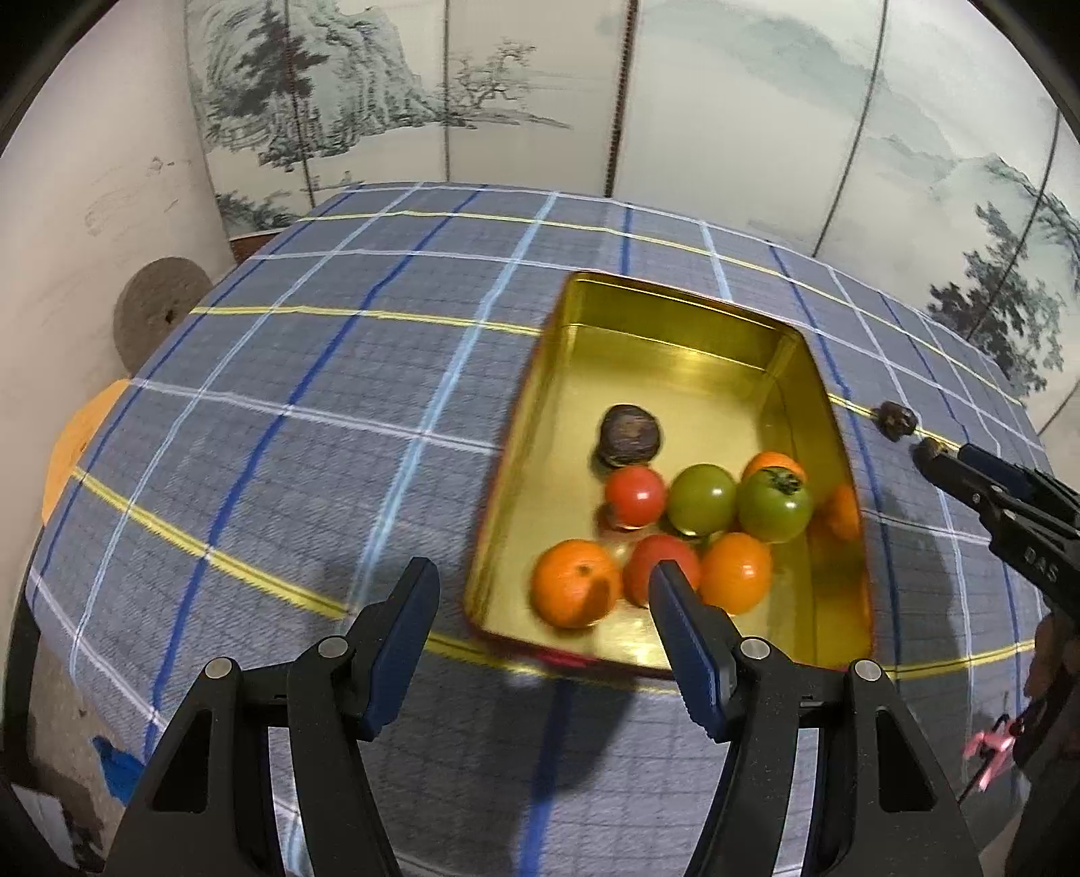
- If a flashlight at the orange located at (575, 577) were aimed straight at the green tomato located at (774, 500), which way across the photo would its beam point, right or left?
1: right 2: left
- 1
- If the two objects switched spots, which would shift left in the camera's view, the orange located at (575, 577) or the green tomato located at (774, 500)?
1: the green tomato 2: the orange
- 1
